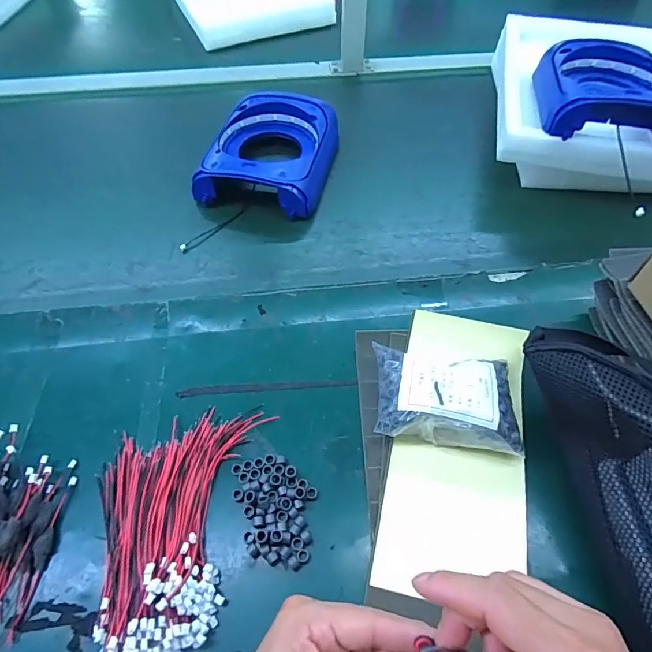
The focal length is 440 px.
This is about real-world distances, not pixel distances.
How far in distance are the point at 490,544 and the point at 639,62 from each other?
654 mm

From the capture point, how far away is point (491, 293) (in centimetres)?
51.7

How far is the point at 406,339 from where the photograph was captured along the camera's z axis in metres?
0.468

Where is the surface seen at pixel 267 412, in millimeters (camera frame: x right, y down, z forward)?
(-58, 86, 437)

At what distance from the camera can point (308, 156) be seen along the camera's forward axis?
613 mm

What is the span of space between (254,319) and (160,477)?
0.639 feet

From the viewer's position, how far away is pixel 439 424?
382 millimetres

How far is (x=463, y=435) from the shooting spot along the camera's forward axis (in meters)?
0.384

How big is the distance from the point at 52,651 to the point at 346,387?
0.311 metres

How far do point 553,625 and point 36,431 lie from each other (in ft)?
1.475

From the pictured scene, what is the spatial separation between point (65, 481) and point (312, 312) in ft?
0.952

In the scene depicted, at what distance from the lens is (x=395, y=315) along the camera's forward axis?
1.658 feet

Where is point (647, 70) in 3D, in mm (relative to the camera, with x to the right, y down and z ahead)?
(440, -350, 588)

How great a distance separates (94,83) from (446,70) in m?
0.634

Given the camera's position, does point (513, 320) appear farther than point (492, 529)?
Yes

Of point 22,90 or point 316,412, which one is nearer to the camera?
point 316,412

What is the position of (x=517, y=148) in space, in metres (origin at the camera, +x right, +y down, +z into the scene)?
(0.250, -0.231, 0.563)

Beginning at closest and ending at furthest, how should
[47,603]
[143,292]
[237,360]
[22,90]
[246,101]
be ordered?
[47,603] → [237,360] → [143,292] → [246,101] → [22,90]

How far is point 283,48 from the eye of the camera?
873mm

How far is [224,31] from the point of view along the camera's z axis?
0.805 metres

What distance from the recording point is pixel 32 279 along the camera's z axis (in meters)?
0.540

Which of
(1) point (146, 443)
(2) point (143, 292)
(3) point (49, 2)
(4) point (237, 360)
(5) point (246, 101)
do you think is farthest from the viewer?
(3) point (49, 2)

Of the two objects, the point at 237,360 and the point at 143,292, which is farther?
the point at 143,292
